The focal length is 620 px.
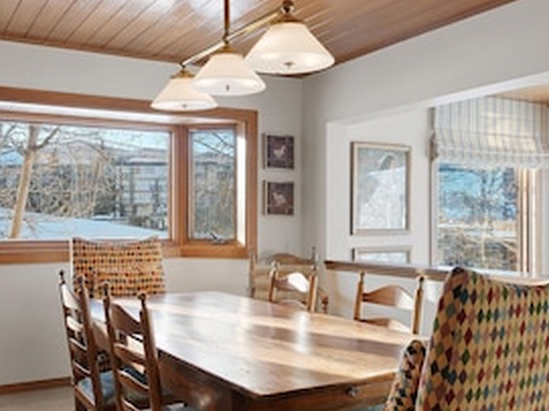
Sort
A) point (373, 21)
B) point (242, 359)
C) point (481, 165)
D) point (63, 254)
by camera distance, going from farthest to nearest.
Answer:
point (481, 165) → point (63, 254) → point (373, 21) → point (242, 359)

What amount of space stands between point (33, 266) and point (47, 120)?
109 cm

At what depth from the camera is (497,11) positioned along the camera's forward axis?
342 cm

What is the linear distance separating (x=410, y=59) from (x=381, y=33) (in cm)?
25

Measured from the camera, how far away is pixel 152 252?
3.97 meters

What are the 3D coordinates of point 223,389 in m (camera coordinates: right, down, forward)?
(-0.15, 0.53, 1.77)

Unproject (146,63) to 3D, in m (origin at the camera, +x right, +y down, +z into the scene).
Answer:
(-0.93, -1.02, 4.55)

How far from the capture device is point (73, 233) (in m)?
4.70

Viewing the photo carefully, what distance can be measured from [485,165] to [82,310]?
391cm

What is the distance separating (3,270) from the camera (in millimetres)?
4245

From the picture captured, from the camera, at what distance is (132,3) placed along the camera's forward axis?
3430 millimetres

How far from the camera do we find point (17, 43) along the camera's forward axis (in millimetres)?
4118

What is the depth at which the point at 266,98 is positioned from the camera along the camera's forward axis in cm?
493

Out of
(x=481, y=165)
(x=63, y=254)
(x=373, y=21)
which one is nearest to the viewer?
(x=373, y=21)

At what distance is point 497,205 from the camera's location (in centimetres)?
550

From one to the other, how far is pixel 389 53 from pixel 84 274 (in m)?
2.42

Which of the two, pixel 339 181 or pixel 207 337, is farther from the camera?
pixel 339 181

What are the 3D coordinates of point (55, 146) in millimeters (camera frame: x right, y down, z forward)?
(-1640, -432, 4668)

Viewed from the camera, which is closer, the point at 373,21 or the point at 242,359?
the point at 242,359

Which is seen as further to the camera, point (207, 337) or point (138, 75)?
point (138, 75)

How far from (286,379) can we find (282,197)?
10.7 ft

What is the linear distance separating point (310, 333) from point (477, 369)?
1285 mm

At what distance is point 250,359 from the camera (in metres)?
2.02
